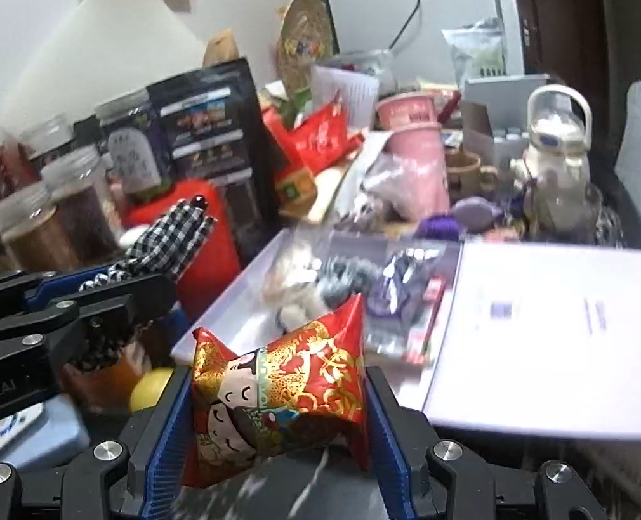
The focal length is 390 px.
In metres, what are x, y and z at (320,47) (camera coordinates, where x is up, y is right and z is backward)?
(0.444, 0.009, -0.731)

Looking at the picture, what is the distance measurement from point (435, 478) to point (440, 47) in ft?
3.429

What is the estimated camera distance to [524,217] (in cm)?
44.5

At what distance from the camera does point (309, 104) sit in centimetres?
68.2

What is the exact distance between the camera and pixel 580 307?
0.881 ft

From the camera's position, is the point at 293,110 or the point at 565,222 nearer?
the point at 565,222

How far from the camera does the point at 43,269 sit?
0.897 feet

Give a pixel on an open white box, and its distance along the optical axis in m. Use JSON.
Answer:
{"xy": [222, 319], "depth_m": 0.388}

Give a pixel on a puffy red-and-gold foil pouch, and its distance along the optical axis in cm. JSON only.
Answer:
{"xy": [279, 378], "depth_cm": 9.7}

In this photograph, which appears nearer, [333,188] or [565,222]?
[565,222]

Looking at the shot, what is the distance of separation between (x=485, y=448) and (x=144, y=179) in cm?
39.5

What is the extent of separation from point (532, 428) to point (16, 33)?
0.665 metres

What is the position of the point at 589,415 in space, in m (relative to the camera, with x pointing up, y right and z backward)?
(-0.094, 0.174, -0.190)

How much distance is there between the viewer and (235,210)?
0.471m

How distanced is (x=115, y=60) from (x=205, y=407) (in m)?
0.555

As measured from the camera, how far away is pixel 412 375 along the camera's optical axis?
1.090 feet

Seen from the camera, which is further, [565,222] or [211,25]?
[211,25]

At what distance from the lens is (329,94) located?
60.5 cm

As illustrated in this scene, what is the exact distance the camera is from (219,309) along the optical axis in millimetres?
381
